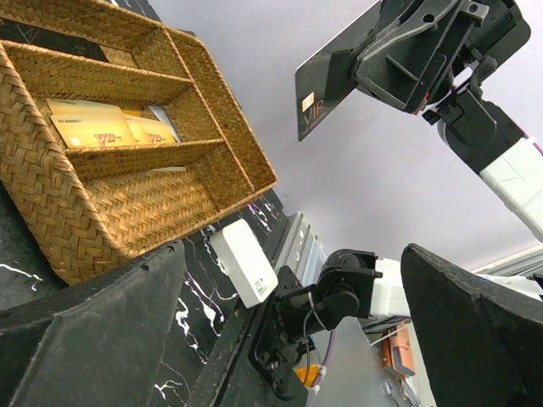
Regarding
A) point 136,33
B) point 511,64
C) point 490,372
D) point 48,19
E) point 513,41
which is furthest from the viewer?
point 511,64

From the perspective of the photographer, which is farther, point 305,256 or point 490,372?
point 305,256

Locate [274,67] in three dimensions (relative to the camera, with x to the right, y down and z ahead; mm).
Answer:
(7, -244, 659)

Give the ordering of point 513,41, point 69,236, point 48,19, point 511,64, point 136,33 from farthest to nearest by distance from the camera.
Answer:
point 511,64, point 136,33, point 48,19, point 513,41, point 69,236

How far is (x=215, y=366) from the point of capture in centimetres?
37.4

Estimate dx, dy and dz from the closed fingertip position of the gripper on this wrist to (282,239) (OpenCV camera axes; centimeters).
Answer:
(1.3, 4.5, 50.0)

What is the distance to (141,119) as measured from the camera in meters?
0.447

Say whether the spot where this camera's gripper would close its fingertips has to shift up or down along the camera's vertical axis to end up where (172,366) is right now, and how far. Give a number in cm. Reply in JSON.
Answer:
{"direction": "down", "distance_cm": 12.5}

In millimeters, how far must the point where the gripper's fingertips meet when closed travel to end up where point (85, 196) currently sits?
170

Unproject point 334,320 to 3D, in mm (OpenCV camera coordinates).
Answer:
(78, 143, 443)

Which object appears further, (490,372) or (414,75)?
(414,75)

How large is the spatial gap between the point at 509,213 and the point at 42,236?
73.5cm

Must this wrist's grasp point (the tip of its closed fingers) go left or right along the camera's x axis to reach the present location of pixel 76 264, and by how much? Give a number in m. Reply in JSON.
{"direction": "left", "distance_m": 0.145}

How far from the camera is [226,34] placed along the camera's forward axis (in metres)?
0.655

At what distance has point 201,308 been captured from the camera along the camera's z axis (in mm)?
393

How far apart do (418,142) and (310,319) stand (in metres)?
0.388

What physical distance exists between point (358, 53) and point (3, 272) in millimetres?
274

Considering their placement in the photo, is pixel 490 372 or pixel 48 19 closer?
pixel 490 372

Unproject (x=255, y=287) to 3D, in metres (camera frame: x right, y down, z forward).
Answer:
(-0.018, 0.104, 0.456)

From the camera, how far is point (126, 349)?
0.103 m

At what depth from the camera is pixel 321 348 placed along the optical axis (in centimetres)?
57.0

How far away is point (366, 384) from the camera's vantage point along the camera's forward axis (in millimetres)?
655

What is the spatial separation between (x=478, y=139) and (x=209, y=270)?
32.1cm

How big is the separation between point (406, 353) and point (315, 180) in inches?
16.67

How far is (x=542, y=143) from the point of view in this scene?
0.601 metres

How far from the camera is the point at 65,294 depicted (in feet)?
0.309

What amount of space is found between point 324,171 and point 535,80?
38.6 cm
